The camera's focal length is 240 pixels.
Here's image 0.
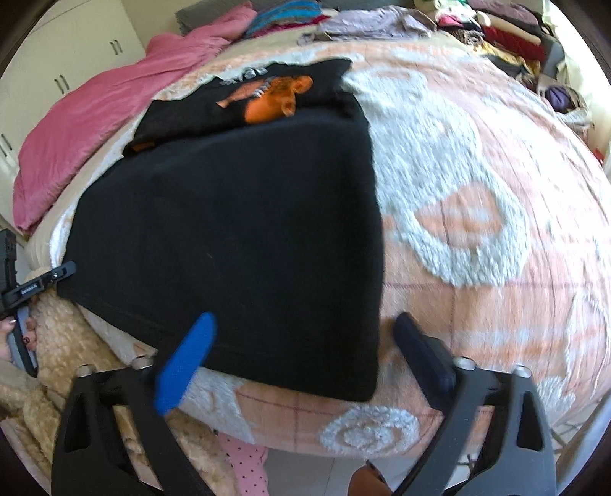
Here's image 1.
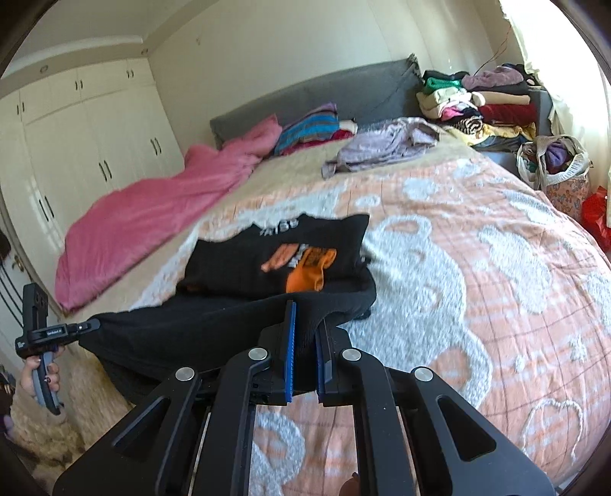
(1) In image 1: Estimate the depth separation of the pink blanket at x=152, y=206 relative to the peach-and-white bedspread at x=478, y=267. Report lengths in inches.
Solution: 22.9
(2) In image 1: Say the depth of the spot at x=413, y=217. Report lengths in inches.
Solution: 15.7
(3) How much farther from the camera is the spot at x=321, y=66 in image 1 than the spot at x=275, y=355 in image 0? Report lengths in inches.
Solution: 64.6
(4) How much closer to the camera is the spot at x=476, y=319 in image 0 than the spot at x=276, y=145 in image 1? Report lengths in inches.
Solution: 68.7
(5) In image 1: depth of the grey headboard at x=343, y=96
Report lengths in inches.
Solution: 67.4
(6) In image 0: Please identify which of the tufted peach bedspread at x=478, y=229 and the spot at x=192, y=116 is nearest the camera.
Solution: tufted peach bedspread at x=478, y=229
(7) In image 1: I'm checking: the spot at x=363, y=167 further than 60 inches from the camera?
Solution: no
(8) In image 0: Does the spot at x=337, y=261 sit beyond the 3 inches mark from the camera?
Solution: yes
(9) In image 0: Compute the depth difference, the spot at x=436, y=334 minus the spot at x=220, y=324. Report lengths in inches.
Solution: -1.0
